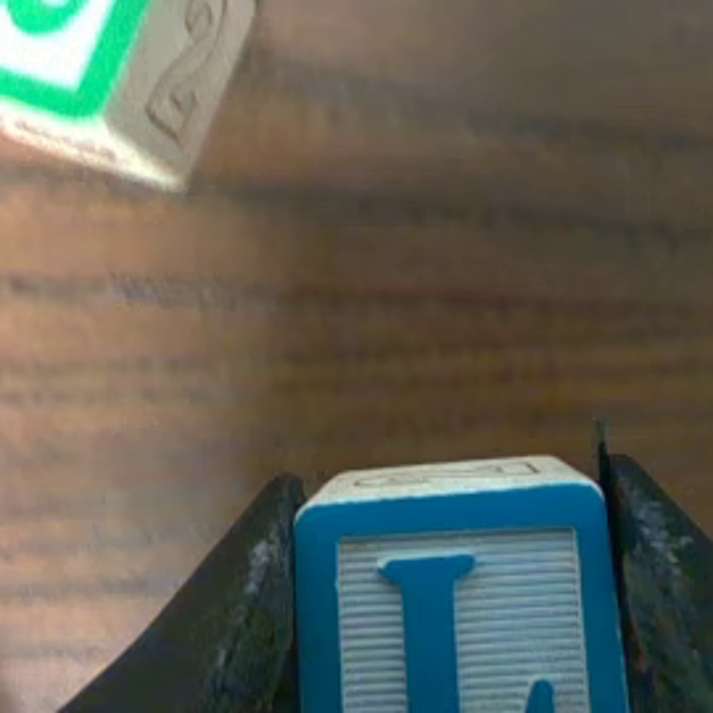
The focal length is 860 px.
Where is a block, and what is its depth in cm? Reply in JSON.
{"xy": [458, 606], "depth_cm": 8.1}
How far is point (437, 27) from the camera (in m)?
0.124
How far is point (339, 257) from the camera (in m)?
0.118
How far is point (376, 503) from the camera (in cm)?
8.2
